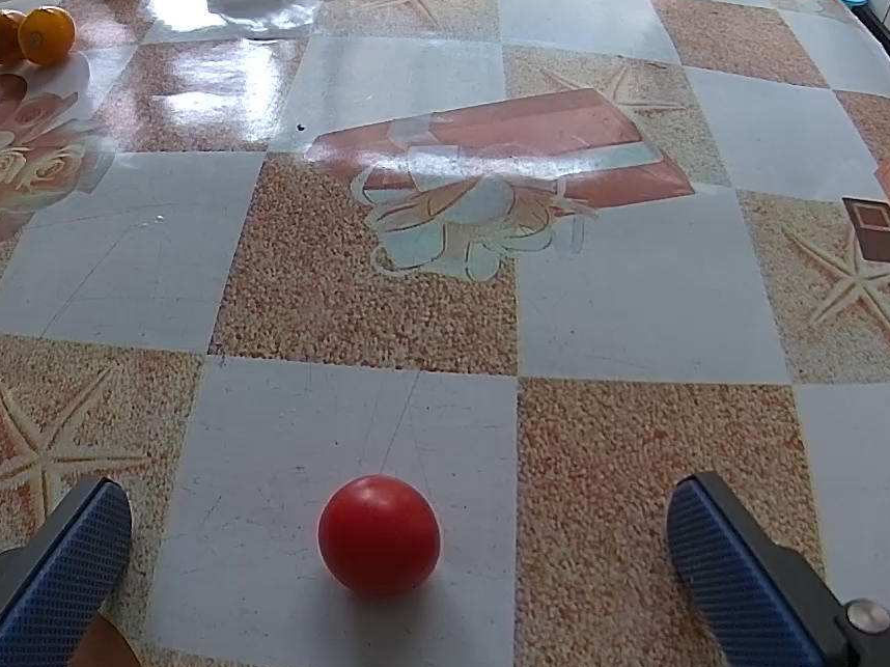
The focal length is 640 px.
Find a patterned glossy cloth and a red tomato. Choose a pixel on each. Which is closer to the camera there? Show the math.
Patterned glossy cloth: at (535, 237), depth ≈ 15.2 cm
Red tomato: at (380, 536), depth ≈ 9.5 cm
Comparison: 9.5 < 15.2
Closer: red tomato
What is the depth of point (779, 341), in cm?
13.3
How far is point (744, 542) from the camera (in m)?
0.08
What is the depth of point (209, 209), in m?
0.16
